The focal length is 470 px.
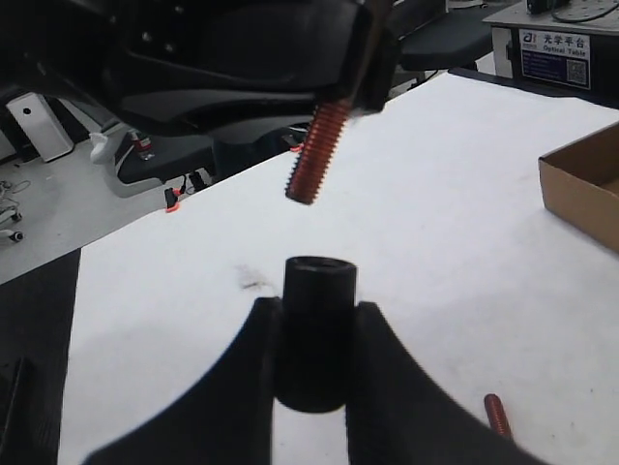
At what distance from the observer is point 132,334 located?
1.486ft

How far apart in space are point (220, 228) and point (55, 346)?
0.207 meters

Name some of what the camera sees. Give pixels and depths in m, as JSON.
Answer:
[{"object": "black sleeve", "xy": [317, 290], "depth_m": 0.105}]

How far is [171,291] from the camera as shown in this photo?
49.2 cm

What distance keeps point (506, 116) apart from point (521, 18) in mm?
213

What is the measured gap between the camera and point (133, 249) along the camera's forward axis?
604mm

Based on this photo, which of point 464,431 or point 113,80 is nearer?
point 464,431

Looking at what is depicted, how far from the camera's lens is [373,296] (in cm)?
38.3

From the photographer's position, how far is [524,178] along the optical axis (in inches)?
17.40

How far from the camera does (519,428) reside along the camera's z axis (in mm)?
260

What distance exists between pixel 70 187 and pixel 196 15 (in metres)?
3.504

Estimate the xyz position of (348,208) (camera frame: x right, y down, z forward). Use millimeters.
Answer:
(35, -4, 505)

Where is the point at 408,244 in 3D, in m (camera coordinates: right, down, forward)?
(0.083, 0.029, 0.421)

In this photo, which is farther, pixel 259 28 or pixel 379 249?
pixel 379 249

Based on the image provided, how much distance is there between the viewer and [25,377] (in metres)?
0.439

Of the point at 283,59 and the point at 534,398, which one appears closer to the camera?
the point at 283,59

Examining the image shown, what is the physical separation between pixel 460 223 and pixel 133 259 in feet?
1.276

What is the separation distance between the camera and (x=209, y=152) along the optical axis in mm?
1745
